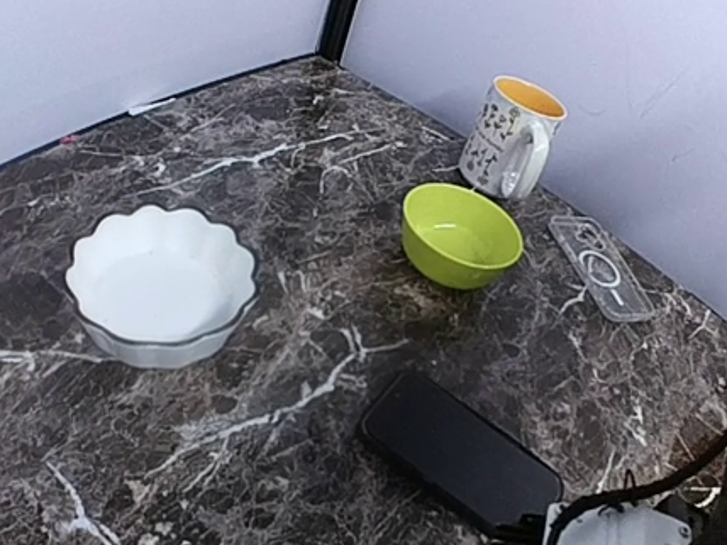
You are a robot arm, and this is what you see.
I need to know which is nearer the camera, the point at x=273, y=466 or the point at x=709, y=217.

The point at x=273, y=466 is the nearer one.

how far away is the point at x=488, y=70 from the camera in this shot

It's 30.1 inches away.

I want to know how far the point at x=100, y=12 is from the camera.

The camera is 20.2 inches from the point at x=100, y=12.

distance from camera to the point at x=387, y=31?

About 32.7 inches.

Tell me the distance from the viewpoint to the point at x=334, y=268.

Looks like 19.6 inches.

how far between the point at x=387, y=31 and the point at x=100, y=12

Roughly 17.6 inches.

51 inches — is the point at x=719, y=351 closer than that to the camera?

yep

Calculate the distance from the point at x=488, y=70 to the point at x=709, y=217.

Just about 14.0 inches.

